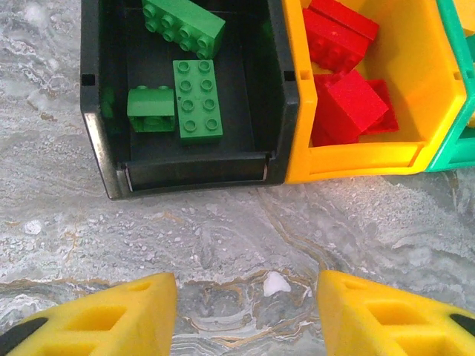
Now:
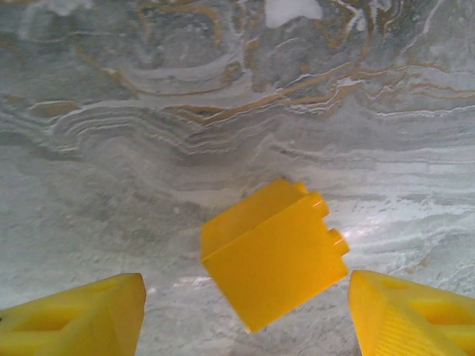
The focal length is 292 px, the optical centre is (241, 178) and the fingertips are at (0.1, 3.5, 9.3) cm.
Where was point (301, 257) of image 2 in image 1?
out of view
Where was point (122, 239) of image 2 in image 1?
out of view
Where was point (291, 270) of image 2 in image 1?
out of view
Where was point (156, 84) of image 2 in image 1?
[208, 325]
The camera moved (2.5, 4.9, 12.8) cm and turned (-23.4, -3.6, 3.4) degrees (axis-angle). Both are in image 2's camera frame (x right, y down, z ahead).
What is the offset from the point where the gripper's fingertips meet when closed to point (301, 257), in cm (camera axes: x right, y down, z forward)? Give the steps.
Same point in image 1: out of view, so can't triangulate
Estimated depth ≈ 9.2 cm
Right of the camera = (x - centre x) × depth / focal length = (301 - 241) × 9.2 / 292 = 1.9 cm
Down from the camera = (y - centre y) × depth / focal length = (257 - 178) × 9.2 / 292 = 2.5 cm
From the fingertips = (right, down, depth) - fingertips = (1.9, 2.5, 9.2) - (0.1, 3.5, 9.3) = (1.8, -1.0, -0.1) cm
Between the fingers? yes
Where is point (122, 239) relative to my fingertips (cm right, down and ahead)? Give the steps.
Same point in image 1: out of view, so can't triangulate
Estimated depth ≈ 11.5 cm
Right of the camera = (x - centre x) × depth / focal length = (122 - 241) × 11.5 / 292 = -4.7 cm
Down from the camera = (y - centre y) × depth / focal length = (239 - 178) × 11.5 / 292 = 2.4 cm
From the fingertips = (right, down, depth) - fingertips = (-4.7, 2.4, 11.5) - (0.1, 3.5, 9.3) = (-4.8, -1.1, 2.2) cm
Between the fingers? no
